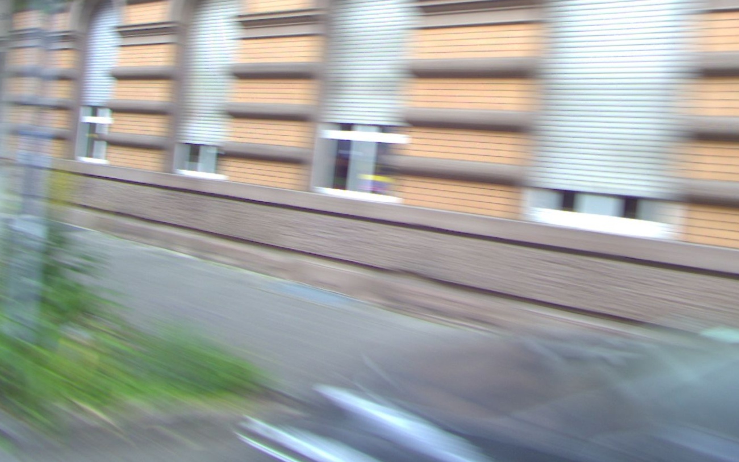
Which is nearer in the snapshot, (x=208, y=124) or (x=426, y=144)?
(x=426, y=144)

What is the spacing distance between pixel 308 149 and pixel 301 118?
1.38 ft

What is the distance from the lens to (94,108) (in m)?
12.0

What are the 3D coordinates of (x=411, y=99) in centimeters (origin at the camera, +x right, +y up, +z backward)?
(52, 157, -687)

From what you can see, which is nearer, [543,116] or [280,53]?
[543,116]

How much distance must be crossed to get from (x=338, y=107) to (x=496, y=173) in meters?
2.80

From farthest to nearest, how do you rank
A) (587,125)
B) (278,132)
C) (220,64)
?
1. (220,64)
2. (278,132)
3. (587,125)

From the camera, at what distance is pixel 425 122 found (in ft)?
21.9

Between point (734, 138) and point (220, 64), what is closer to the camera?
point (734, 138)

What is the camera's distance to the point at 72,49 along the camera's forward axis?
450 inches

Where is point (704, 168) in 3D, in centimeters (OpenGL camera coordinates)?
(313, 56, -504)

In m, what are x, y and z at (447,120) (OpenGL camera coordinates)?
(0.91, 1.24, -6.47)

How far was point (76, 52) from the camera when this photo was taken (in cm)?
1147

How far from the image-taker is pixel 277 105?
8.02 meters

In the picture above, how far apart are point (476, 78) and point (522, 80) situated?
0.56 metres

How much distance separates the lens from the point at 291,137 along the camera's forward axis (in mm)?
7959

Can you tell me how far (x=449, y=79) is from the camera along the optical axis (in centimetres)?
653

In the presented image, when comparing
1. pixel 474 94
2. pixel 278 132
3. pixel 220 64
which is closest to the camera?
pixel 474 94

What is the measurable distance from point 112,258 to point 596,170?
6575mm

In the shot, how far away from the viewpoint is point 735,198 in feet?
15.8

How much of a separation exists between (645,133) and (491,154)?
5.28 ft

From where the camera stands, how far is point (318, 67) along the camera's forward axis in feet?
25.5

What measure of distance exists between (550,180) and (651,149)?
109 cm
